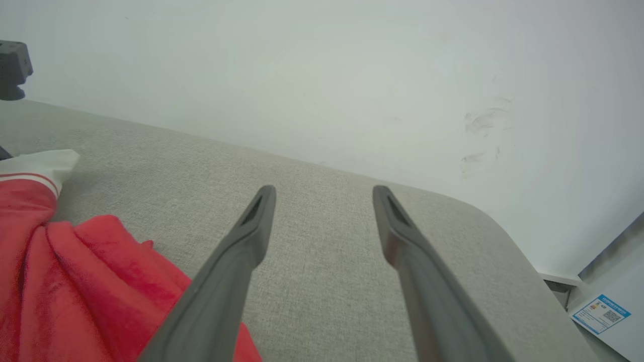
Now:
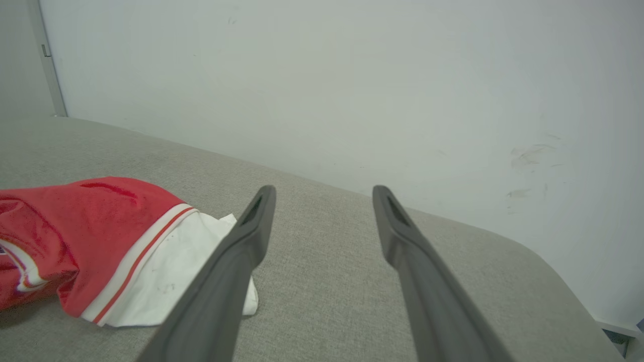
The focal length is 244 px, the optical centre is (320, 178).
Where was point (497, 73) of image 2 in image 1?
[451, 33]
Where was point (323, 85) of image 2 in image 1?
[273, 48]
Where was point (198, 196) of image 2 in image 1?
[126, 172]
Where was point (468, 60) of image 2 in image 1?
[422, 19]
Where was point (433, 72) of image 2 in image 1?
[388, 33]
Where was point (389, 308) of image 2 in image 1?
[331, 275]
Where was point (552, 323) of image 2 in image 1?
[494, 278]
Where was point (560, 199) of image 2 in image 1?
[510, 161]
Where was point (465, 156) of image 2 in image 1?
[422, 122]
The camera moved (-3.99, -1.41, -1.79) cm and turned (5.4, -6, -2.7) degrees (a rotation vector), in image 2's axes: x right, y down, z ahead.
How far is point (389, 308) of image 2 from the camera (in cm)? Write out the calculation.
In image 1: (331, 275)
Lens distortion: small
Corrected for the turn = (331, 275) rotated by (-5.4, 6, 2.7) degrees = (352, 305)
Shift in x = 352 − 389 = -37 px
Pixels from centre = 352 − 320 = 32 px
Depth = (focal length × move right − pixels from centre × move ahead) ÷ shift = (244 × (-3.99) − 32 × (-1.79)) ÷ (-37) = (-973.56 − (-57.28)) ÷ (-37) = -916.28 ÷ (-37) = 24.8 cm
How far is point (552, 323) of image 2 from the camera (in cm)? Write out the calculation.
In image 1: (494, 278)
Lens distortion: too large to triangulate
Depth by eye ≈ 27.1 cm
